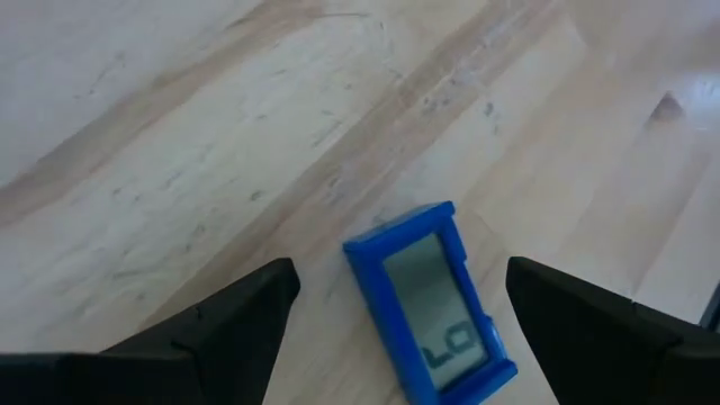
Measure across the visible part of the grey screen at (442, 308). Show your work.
Actual size: about 1.9 cm
Edge pixels: (409, 323), (464, 300)
Size in pixels = sqrt((464 - 409)^2 + (323 - 300)^2) = 60 px
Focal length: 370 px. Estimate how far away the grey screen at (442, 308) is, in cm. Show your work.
Distance = focal length * actual size / size in pixels = 370 * 1.9 / 60 = 11.7 cm
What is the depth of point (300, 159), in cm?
10.1
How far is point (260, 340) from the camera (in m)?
0.084
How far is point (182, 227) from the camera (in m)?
0.093
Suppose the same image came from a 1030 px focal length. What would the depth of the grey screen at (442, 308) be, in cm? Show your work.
Distance = focal length * actual size / size in pixels = 1030 * 1.9 / 60 = 32.6 cm
